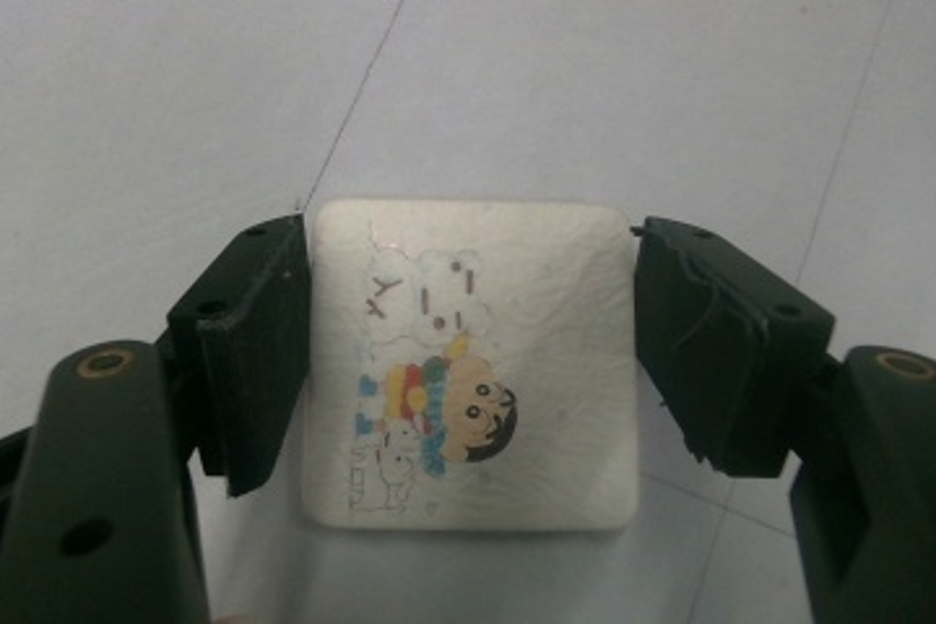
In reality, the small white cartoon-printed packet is 5.2cm wide.
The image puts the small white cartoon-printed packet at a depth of 8.8cm.
